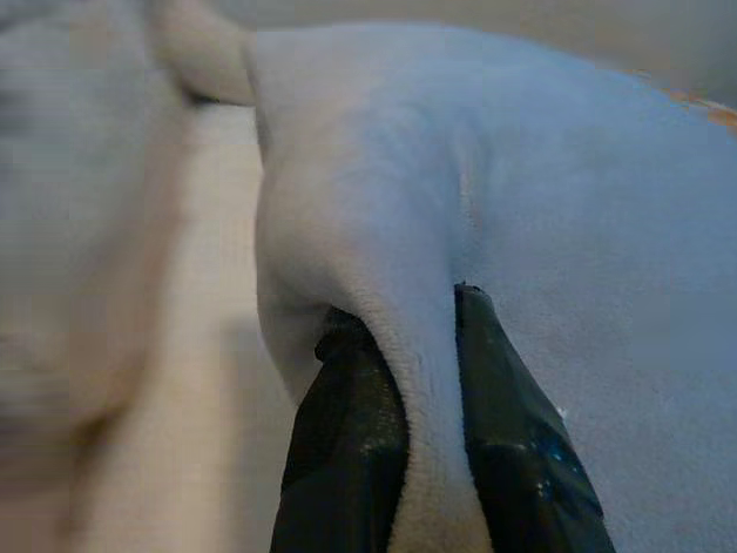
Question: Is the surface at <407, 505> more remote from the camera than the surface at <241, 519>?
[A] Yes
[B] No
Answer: [B] No

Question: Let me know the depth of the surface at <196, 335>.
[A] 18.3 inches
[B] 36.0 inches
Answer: [A] 18.3 inches

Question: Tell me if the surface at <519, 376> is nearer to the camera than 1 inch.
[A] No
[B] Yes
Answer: [A] No

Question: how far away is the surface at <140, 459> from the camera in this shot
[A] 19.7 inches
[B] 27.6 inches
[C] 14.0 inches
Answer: [C] 14.0 inches

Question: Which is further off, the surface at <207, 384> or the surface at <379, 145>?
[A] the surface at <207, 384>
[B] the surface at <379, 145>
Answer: [A] the surface at <207, 384>

